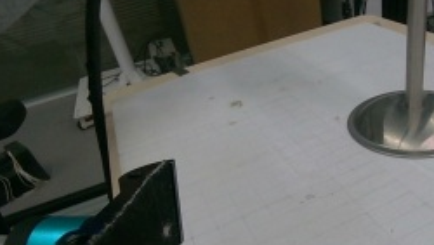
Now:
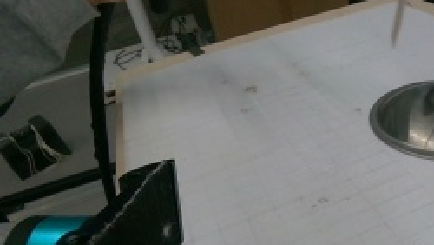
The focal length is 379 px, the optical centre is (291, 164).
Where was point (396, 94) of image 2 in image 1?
[370, 103]
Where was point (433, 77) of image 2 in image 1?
[402, 87]
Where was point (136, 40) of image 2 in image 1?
[114, 65]
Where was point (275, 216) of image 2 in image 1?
[267, 213]
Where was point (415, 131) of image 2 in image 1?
[389, 134]
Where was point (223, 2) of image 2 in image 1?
[200, 26]
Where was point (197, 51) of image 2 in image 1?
[181, 71]
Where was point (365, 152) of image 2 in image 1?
[345, 154]
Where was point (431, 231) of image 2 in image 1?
[406, 217]
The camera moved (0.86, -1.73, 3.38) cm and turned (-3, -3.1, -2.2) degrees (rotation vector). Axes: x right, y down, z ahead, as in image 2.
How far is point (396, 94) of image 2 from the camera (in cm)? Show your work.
In image 1: (370, 103)
Lens distortion: small
Corrected for the turn = (370, 103) rotated by (3, 3.1, 2.2) degrees = (395, 85)
Shift in y = 85 - 94 = -9 px, too small to triangulate
Estimated depth: about 42.2 cm
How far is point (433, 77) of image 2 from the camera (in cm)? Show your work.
In image 1: (402, 87)
Lens distortion: small
Corrected for the turn = (402, 87) rotated by (3, 3.1, 2.2) degrees = (430, 69)
Shift in y = 69 - 77 = -8 px, too small to triangulate
Estimated depth: about 45.5 cm
